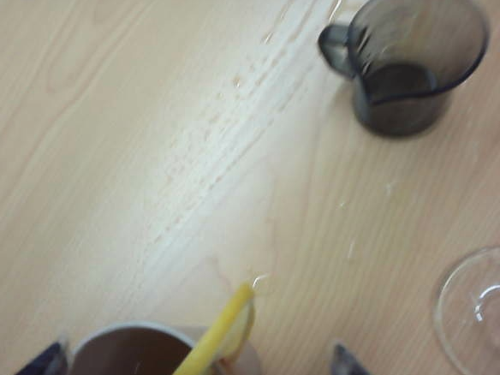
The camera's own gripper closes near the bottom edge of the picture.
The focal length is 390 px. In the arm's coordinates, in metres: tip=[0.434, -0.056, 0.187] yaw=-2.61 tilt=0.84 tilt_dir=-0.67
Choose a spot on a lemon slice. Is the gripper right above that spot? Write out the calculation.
Lemon slice: at (207, 352)
Going straight down, the gripper lands at: (305, 332)
Gap right in the picture ≈ -0.006 m
Gap up in the picture ≈ -0.001 m
Picture right, in the arm's axes = (cos(yaw), sin(yaw)) = (cos(-2.61), sin(-2.61)) = (-0.862, -0.507)
Picture up, in the arm's axes = (-sin(yaw), cos(yaw)) = (0.507, -0.862)
Move = gap right * picture right + gap up * picture up = -0.006 * (-0.862, -0.507) + (-0.001) * (0.507, -0.862) = (0.005, 0.004) m
New position = tip + move = (0.434, -0.056) + (0.005, 0.004) = (0.439, -0.052) m
Distance to move = sqrt(0.005^2 + 0.004^2) = 0.006 m
Lined up (within 0.02 m)? 0.006 < 0.02, so yes
